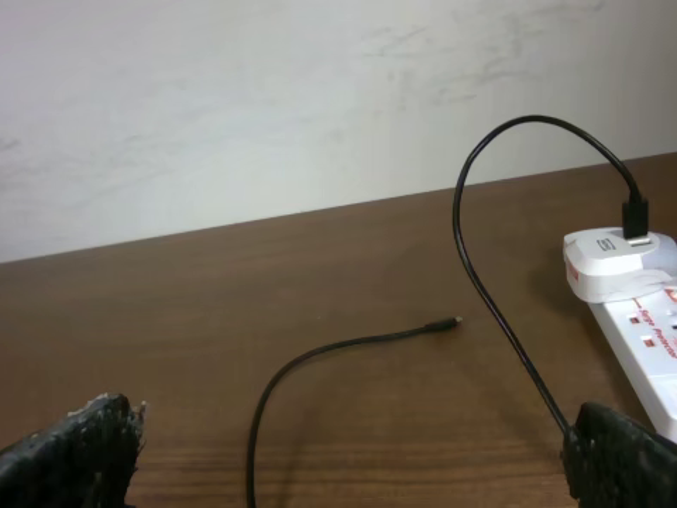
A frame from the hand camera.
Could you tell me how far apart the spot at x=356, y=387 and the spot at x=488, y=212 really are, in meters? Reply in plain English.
About 0.284 meters apart.
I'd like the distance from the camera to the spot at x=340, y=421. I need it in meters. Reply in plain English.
About 0.313 meters.
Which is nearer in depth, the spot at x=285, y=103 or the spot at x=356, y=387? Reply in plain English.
The spot at x=356, y=387 sits closer.
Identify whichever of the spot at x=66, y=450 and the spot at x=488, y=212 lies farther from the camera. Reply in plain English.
The spot at x=488, y=212 is farther.
